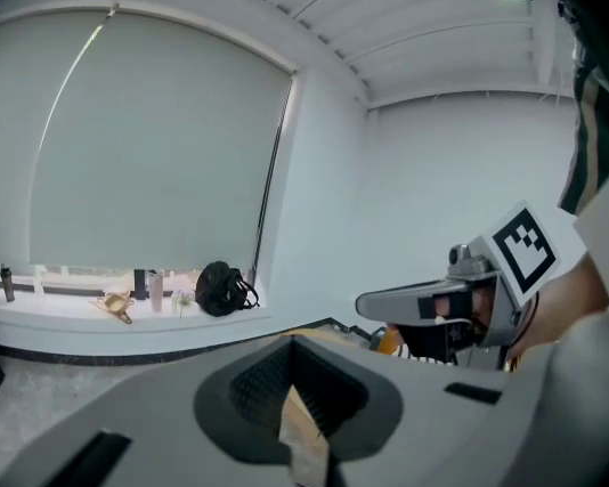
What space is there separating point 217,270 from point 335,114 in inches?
70.59

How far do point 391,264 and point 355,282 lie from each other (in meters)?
0.454

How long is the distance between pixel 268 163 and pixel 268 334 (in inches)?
59.32

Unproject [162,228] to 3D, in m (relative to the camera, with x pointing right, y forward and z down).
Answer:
(-0.929, 0.923, -0.109)

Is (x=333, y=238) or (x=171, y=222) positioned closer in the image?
(x=171, y=222)

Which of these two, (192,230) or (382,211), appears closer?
(192,230)

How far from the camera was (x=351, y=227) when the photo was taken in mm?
1954

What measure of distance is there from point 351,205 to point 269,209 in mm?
957

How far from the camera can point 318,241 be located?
1.624 m

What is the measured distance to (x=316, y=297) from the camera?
1.745 meters

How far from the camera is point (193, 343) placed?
0.948 m

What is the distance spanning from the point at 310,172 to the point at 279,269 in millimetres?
856

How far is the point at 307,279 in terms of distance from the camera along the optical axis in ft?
5.272

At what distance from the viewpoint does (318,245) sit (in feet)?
5.342

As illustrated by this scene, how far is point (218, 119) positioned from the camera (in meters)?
1.017

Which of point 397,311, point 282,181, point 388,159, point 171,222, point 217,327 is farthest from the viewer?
point 388,159

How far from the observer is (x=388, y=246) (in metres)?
1.672

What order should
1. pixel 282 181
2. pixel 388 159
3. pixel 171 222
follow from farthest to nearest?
1. pixel 388 159
2. pixel 282 181
3. pixel 171 222

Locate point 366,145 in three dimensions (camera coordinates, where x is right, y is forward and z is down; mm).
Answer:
(758, 1898, -1179)

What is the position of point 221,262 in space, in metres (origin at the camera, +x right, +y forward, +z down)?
(-0.587, 1.137, 0.136)

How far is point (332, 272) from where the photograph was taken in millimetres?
1847

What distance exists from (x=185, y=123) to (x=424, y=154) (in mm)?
2054

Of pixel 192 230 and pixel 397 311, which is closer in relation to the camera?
pixel 397 311
